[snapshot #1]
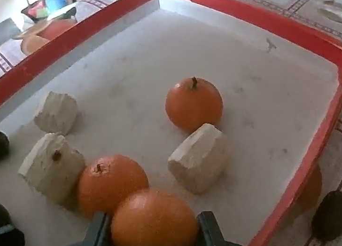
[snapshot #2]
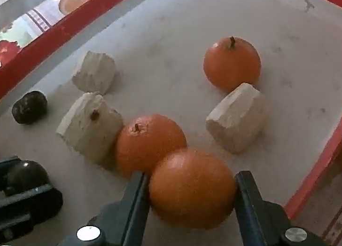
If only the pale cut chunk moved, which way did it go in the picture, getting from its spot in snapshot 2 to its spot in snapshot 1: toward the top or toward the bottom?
toward the bottom
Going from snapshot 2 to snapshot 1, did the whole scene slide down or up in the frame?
down
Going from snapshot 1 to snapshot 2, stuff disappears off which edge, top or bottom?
top
